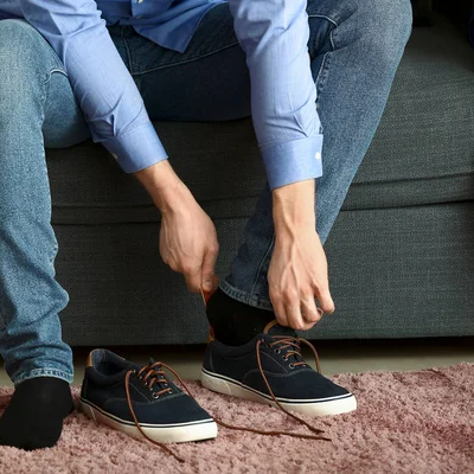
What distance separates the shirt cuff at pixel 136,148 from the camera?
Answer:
7.1 ft
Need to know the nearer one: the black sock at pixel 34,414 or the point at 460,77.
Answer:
The black sock at pixel 34,414
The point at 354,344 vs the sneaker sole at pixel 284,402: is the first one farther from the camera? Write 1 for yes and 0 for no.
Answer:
1
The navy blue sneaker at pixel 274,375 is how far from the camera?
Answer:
7.2 ft
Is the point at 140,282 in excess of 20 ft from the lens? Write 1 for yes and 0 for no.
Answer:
0
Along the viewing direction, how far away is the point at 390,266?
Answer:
7.8 ft
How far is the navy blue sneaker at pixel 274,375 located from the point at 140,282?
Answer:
0.9 ft
